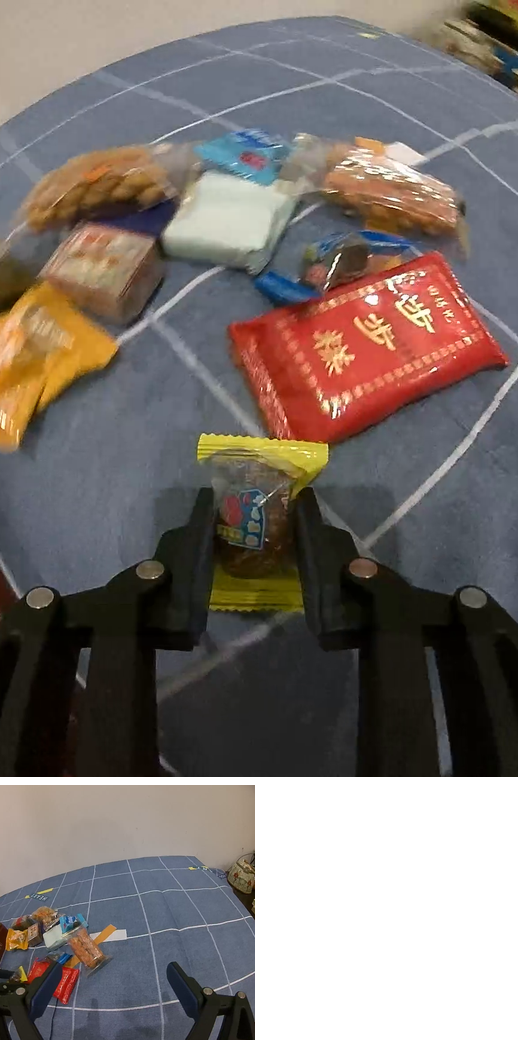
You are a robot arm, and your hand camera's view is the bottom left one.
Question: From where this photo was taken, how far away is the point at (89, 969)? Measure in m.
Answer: 0.204

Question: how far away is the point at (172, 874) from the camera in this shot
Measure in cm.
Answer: 39.6

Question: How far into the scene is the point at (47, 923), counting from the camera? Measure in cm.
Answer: 25.9

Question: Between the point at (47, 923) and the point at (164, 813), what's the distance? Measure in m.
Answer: 0.520

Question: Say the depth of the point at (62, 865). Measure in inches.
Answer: 19.2

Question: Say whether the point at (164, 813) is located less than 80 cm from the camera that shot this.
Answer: yes

